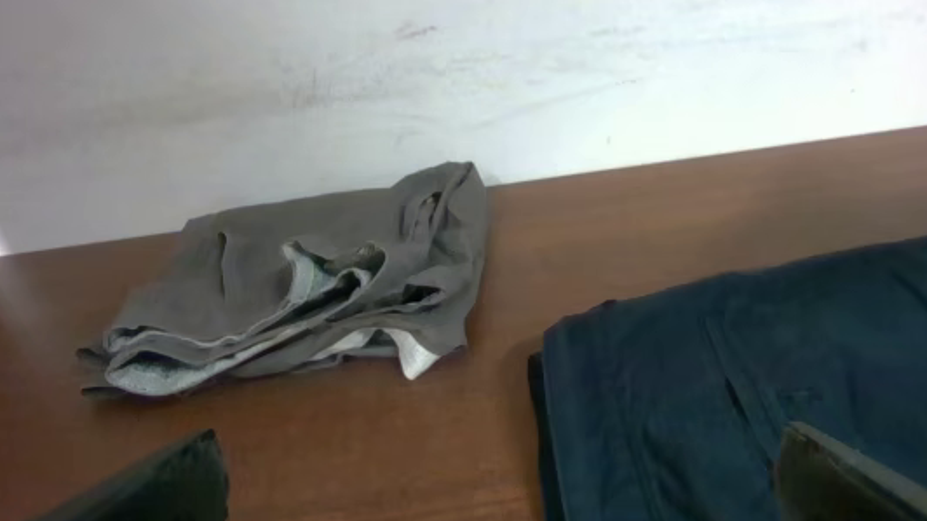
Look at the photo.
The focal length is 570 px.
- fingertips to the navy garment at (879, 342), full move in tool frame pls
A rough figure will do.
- Right: 22 centimeters / down: 12 centimeters / forward: 20 centimeters
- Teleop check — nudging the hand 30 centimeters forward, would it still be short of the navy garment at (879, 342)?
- No
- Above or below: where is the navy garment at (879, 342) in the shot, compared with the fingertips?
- Above
